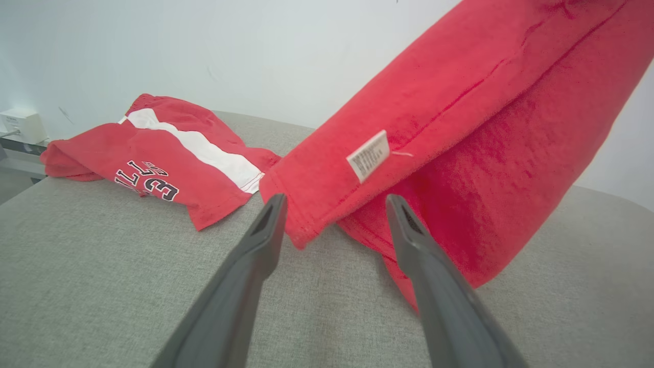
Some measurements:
Is the surface at x=403, y=349 less than 9.3cm away from where the picture was taken? (Y/N)
Answer: N
Which object has the greater depth, the surface at x=141, y=166 or the surface at x=215, y=158?
Answer: the surface at x=215, y=158
Which is the more faraway one, the surface at x=189, y=273 or the surface at x=127, y=145?
Answer: the surface at x=127, y=145
What depth would a depth sensor at the camera report for the surface at x=154, y=324?
Answer: approx. 16.1cm
depth from camera for the surface at x=297, y=312
Answer: approx. 18.2cm
